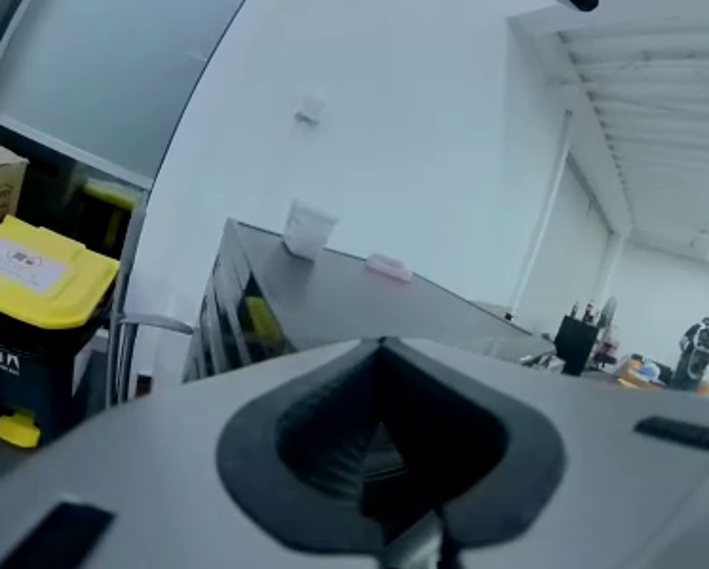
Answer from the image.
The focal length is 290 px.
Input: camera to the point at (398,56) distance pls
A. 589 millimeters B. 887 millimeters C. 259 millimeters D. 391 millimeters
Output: B.
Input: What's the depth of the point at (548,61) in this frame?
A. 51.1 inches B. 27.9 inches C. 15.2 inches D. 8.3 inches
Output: A.
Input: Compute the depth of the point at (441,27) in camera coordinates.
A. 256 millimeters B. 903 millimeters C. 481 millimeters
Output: B.
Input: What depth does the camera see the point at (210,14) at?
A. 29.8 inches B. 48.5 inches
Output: A.
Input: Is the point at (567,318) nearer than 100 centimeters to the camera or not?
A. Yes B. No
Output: B.
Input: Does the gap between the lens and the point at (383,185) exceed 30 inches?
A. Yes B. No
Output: A.
